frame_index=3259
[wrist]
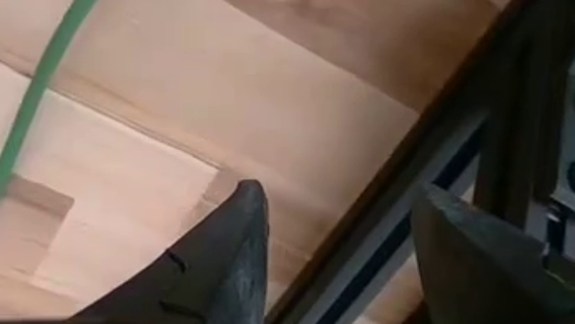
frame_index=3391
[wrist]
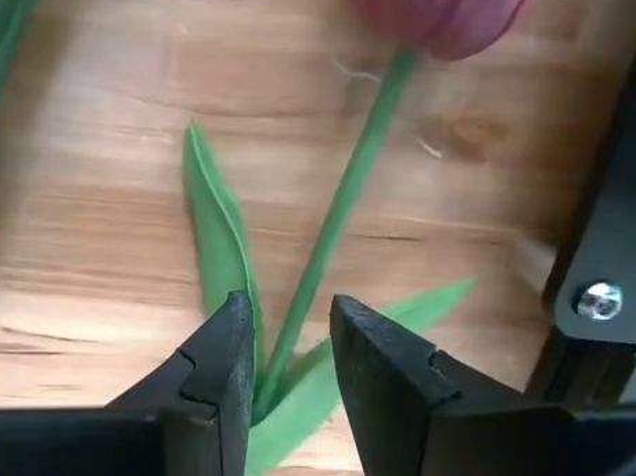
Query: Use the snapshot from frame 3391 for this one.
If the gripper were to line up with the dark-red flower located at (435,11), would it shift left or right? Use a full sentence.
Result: The lateral correction needed for the dark-red flower located at (435,11) is to the right.
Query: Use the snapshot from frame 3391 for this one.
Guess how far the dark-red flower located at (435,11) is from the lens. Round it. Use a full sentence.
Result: The camera sees the dark-red flower located at (435,11) at a depth of 8 centimeters.
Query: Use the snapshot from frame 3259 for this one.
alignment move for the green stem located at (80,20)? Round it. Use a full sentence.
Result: Depth aside, aligning with the green stem located at (80,20) needs a move of 8 centimeters to the left and 2 centimeters up.
